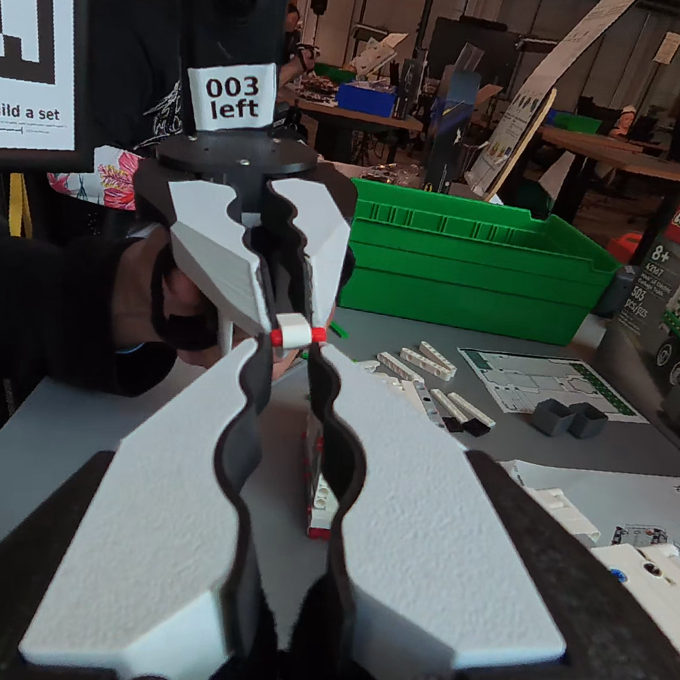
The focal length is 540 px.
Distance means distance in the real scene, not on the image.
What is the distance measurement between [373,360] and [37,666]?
18.15 inches

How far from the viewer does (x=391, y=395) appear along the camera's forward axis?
0.112 metres

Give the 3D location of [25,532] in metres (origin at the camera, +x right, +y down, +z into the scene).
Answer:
(-0.047, 0.029, 0.073)

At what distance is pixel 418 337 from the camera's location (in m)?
0.580

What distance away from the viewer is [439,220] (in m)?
0.763

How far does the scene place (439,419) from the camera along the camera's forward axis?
34.5cm

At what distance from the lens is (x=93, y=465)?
8.7 cm

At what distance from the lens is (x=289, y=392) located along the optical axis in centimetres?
43.0

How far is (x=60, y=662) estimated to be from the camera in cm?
5.6

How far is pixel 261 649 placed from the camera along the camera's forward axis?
0.221m

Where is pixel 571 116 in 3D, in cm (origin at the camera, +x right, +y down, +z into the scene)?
(175.0, -166.3, 459.1)

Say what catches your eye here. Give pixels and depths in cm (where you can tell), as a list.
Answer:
- green bin (469, 267): 58.3 cm
- white-and-red sub-assembly (319, 490)
